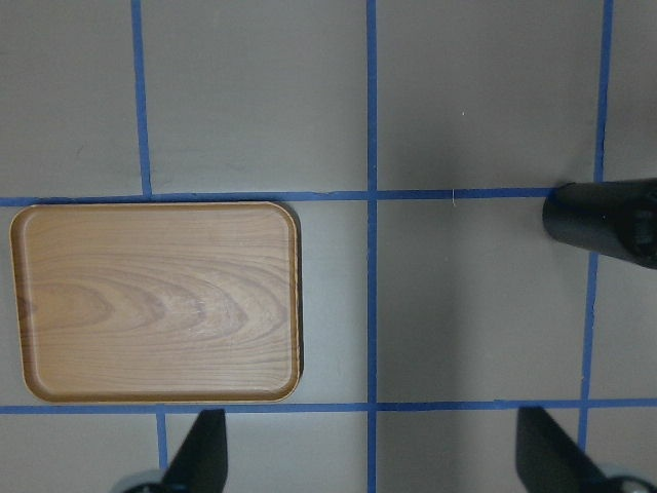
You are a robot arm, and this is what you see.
In which lateral direction, left or right, does the wooden tray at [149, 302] sit relative to the gripper?
Left.
how far forward along the tool axis is the wooden tray relative to the finger tips
0.363 metres.
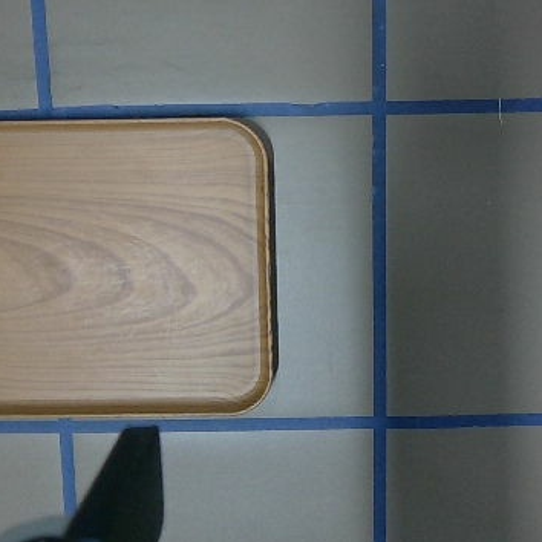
In which lateral direction, left or right, does the wooden tray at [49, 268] sit relative to the gripper?
Left.
how far forward along the tool axis is the wooden tray relative to the finger tips
0.365 metres.
